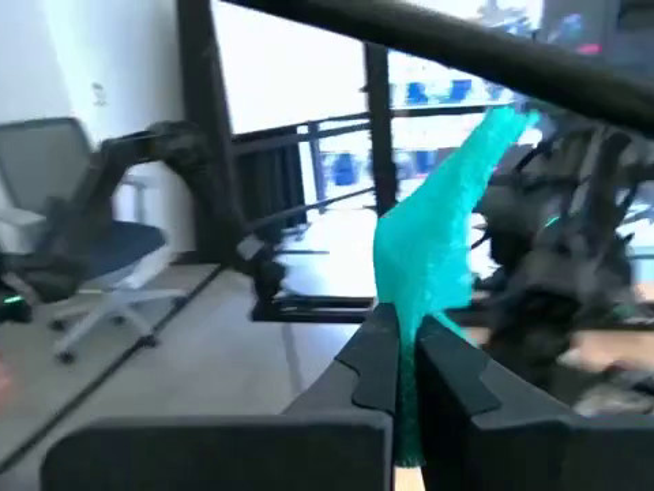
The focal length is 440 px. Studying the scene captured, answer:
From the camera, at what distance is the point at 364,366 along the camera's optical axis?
0.073 meters

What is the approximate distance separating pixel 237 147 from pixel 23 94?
1191mm

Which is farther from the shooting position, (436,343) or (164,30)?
(164,30)

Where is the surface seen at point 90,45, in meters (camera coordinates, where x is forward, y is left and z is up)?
(2.635, 1.358, 1.152)

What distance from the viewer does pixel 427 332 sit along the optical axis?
0.087m

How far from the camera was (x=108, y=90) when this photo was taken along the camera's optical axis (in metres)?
2.756

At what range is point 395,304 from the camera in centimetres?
10.2

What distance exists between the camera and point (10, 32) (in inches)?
97.23

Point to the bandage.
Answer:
(440, 232)

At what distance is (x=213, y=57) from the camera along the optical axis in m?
2.606

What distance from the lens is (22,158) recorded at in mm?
2160

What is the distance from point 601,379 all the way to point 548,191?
0.151m

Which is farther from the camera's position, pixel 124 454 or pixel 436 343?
pixel 436 343

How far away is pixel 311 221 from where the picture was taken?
141.24 inches

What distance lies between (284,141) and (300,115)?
217 mm

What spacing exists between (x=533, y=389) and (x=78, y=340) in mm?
2740

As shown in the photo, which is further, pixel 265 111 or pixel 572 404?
pixel 265 111

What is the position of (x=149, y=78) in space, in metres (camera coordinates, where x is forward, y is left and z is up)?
(2.952, 1.151, 1.087)
